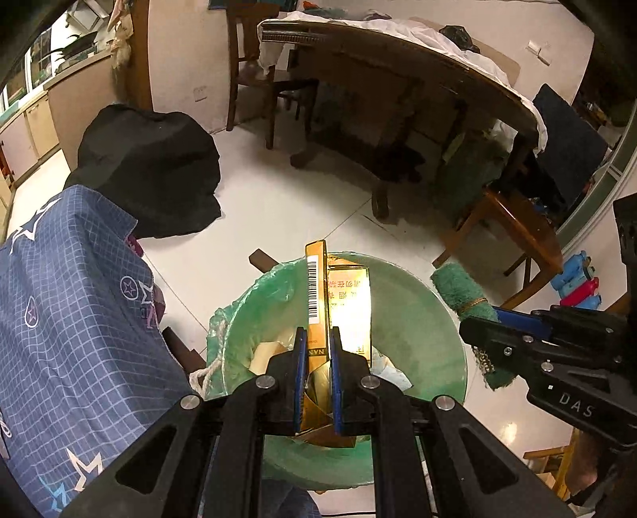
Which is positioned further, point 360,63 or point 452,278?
point 360,63

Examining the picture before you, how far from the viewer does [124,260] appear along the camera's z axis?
0.299 m

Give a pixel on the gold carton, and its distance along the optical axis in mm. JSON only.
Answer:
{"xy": [319, 294], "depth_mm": 112}

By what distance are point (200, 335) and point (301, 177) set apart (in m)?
0.844

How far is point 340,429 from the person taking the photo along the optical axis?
0.212ft

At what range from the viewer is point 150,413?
0.137 meters

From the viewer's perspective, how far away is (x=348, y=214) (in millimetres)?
1023

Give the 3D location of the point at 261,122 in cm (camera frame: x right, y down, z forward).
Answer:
(-39.6, -107.4, 148.0)

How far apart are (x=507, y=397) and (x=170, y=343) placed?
1120 mm

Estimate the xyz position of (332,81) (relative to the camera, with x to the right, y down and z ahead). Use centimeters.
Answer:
(4.9, -61.2, 60.8)

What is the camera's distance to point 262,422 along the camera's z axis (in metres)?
0.064

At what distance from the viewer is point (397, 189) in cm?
120.5

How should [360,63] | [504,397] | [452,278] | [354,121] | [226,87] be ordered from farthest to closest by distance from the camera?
[226,87]
[354,121]
[504,397]
[360,63]
[452,278]

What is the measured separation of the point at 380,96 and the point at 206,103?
1139mm

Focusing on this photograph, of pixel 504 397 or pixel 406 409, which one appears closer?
pixel 406 409

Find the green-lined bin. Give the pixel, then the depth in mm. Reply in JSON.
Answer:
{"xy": [418, 294], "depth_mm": 262}

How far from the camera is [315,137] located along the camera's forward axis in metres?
1.037

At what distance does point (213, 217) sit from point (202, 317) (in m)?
0.421

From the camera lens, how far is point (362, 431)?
6.4 centimetres
